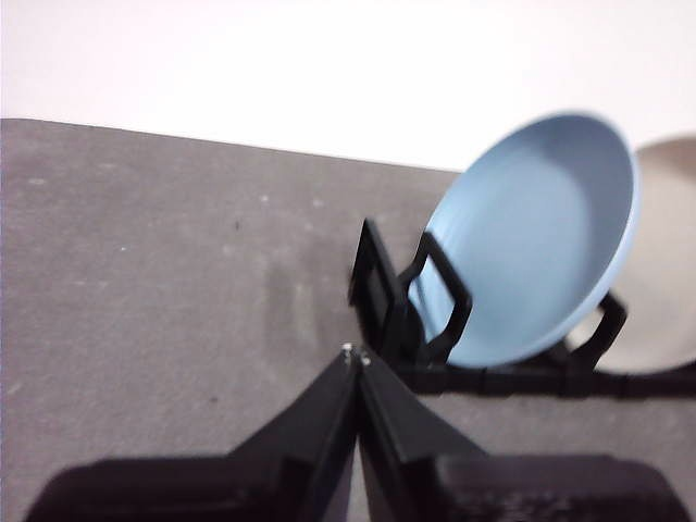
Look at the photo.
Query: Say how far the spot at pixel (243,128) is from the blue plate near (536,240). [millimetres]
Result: 521 mm
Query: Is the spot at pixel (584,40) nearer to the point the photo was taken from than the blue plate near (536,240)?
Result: no
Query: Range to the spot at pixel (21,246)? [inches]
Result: 16.5 in
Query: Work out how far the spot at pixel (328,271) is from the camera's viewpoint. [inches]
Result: 18.7 in
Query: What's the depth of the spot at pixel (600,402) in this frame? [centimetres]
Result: 37.8 cm
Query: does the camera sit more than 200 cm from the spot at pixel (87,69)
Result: no
